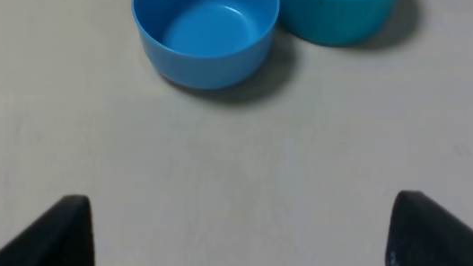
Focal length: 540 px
Let me know the depth of the bowl at (205, 17). 46.8 cm
can u tell if the bowl at (205, 17) is left or right of gripper left
